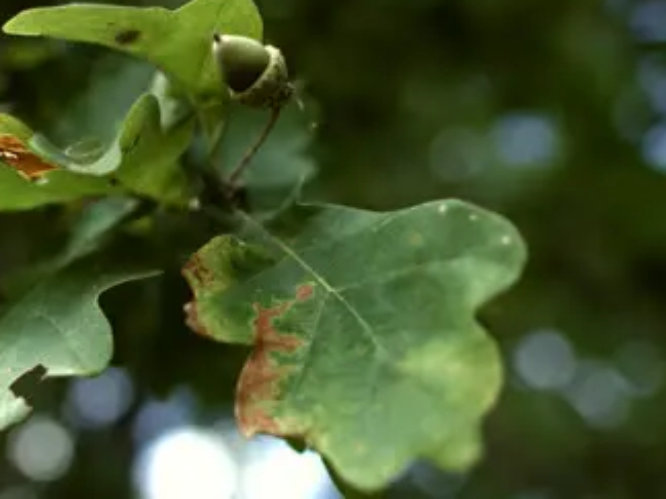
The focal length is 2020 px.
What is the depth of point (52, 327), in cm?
42.5
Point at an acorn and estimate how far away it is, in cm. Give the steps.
Location: (253, 70)
Endpoints: (214, 35), (286, 101)
Apparent size = sqrt((286 - 214)^2 + (101 - 35)^2) = 98 px
True size ≈ 2.1 cm
Distance from the camera = focal length * true size / apparent size = 2020 * 2.1 / 98 = 43.3 cm
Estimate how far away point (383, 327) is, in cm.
39.8
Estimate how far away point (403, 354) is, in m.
0.389
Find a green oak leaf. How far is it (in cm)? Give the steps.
Location: (360, 331)
Endpoints: (188, 306), (496, 352)
Apparent size = sqrt((496 - 188)^2 + (352 - 306)^2) = 311 px
True size ≈ 6.2 cm
Distance from the camera = focal length * true size / apparent size = 2020 * 6.2 / 311 = 40.3 cm
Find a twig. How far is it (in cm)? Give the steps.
Location: (253, 148)
Endpoints: (229, 185), (280, 109)
Apparent size = sqrt((280 - 229)^2 + (185 - 109)^2) = 92 px
True size ≈ 2.2 cm
Distance from the camera = focal length * true size / apparent size = 2020 * 2.2 / 92 = 48.3 cm
